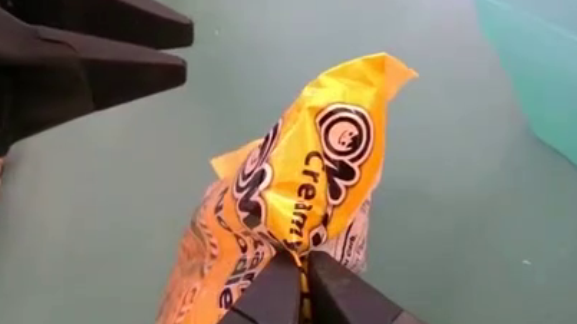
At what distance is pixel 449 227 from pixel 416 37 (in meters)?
0.12

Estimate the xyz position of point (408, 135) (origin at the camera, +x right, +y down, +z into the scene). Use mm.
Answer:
(54, -12, 219)

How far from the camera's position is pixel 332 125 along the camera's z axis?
11.2 centimetres

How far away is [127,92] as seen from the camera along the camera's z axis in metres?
0.18

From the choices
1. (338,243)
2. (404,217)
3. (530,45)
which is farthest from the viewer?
(404,217)

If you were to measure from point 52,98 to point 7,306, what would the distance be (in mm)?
197

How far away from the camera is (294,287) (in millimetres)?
84

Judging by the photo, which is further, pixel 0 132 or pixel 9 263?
pixel 9 263

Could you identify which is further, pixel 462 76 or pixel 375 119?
pixel 462 76

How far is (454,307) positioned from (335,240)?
0.244 feet

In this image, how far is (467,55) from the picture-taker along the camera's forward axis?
0.23 meters

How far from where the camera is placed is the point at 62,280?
0.916ft

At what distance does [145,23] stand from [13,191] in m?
0.29

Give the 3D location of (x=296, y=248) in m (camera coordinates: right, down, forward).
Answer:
(0.002, 0.019, 0.102)

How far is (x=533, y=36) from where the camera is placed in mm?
132

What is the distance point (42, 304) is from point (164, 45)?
0.604ft

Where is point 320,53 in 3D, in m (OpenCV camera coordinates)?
(0.019, -0.066, 0.295)

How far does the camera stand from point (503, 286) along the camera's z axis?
15.6 centimetres

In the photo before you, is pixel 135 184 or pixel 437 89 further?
pixel 135 184

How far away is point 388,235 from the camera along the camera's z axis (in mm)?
190

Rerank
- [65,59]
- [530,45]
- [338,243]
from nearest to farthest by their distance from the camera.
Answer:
[338,243]
[530,45]
[65,59]

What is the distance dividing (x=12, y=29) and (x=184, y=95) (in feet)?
0.63

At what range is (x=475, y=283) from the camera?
6.33 inches
